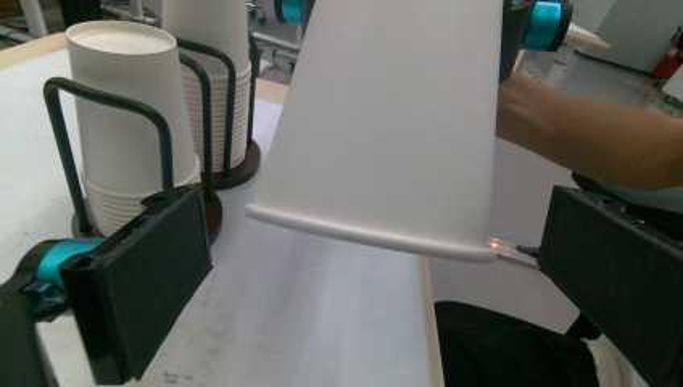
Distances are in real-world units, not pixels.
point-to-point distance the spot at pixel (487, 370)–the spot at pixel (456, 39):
37.2 centimeters
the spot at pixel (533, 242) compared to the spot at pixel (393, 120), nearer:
The spot at pixel (393, 120)
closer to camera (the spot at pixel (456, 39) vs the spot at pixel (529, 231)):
The spot at pixel (456, 39)
